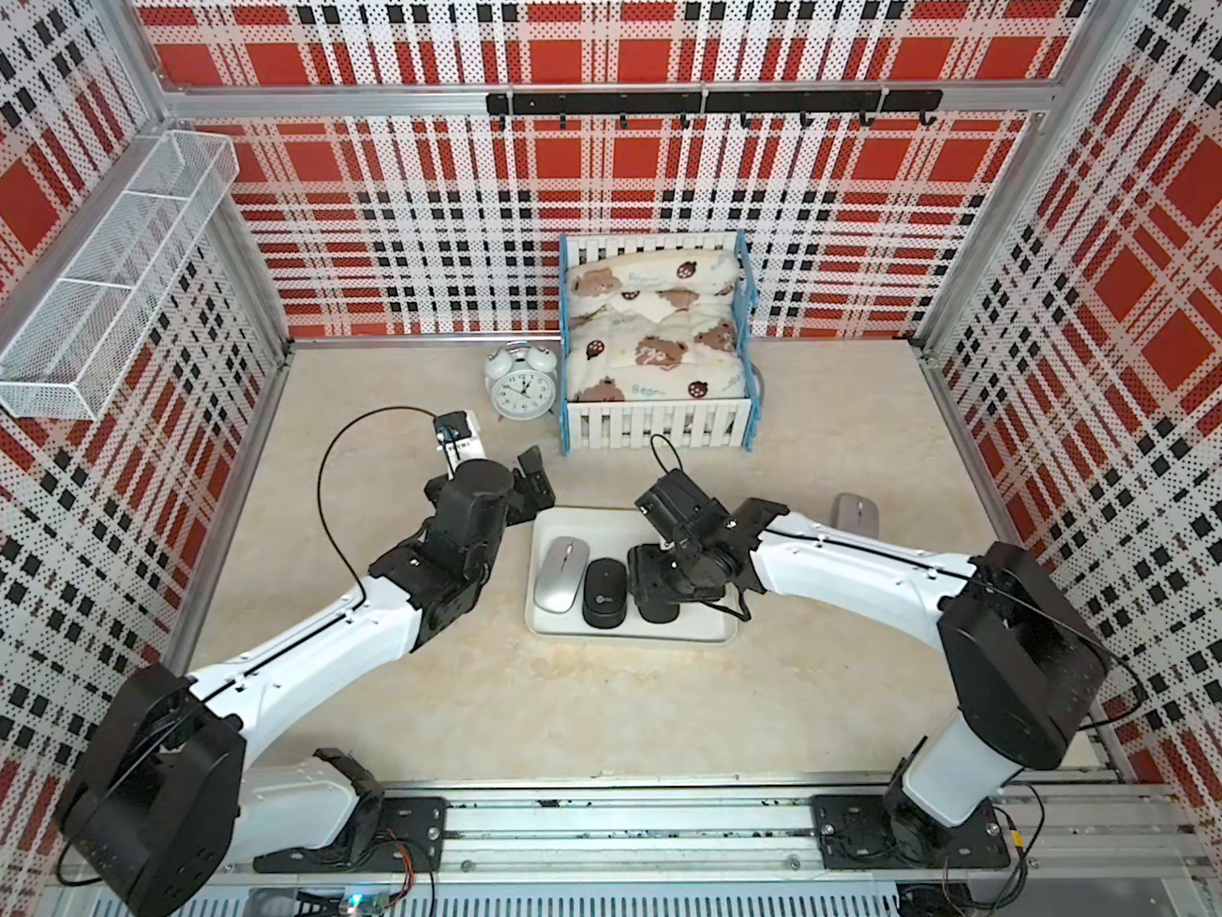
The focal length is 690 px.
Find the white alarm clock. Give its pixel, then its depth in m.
(523, 380), 1.063 m
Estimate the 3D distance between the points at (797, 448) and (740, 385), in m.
0.151
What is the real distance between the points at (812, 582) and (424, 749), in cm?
51.8
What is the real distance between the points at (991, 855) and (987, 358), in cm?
71.3
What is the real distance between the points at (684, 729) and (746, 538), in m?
0.343
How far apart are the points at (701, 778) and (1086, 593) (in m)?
0.570
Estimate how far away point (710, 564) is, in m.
0.651
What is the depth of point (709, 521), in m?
0.702
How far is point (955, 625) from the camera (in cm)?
45.5
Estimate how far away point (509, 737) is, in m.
0.823
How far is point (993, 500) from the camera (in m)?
1.077
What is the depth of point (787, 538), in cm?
60.3
